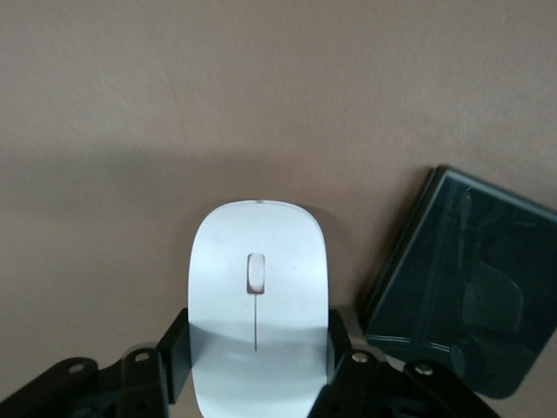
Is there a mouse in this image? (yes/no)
Yes.
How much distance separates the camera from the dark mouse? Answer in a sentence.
I can't see the dark mouse here.
